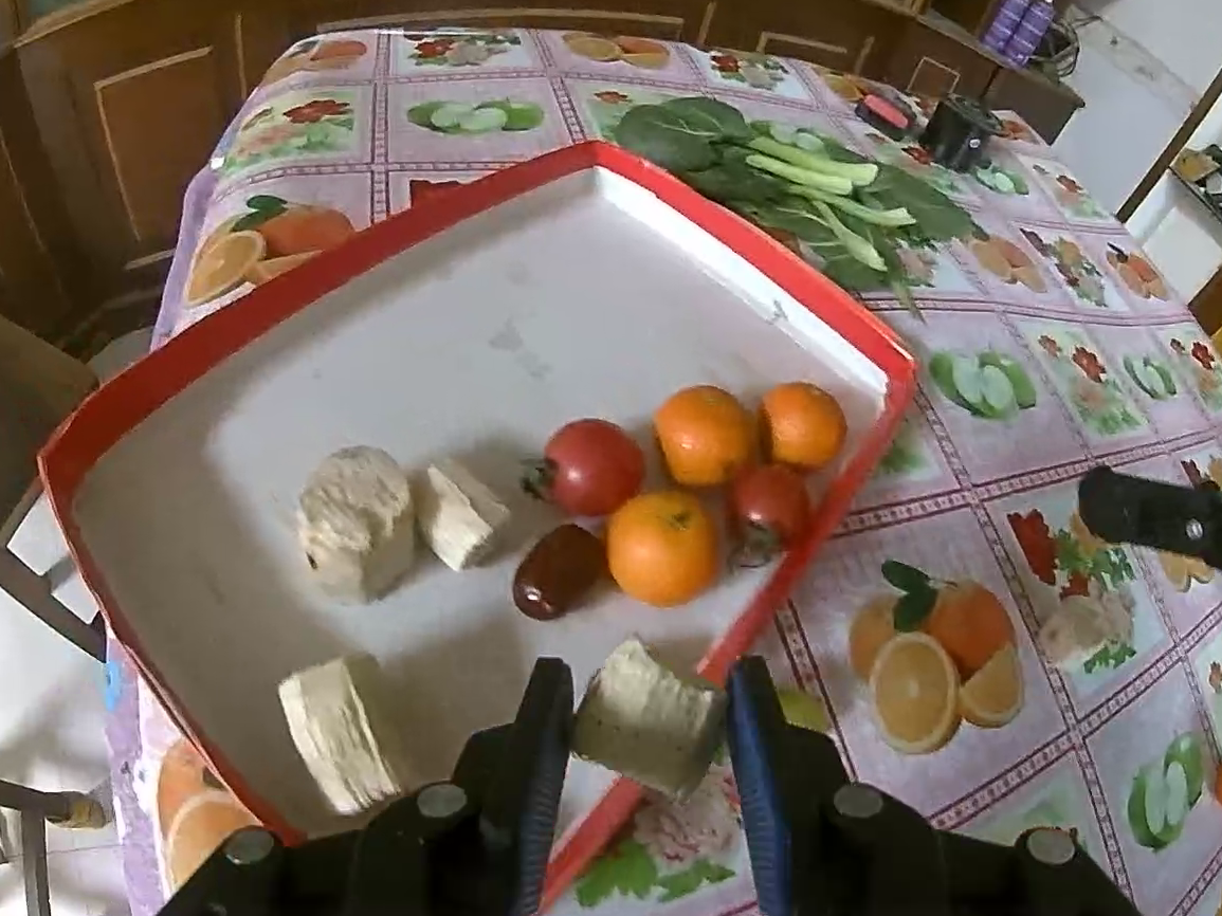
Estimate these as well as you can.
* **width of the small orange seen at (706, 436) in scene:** 32 mm.
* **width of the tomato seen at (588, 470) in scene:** 32 mm.
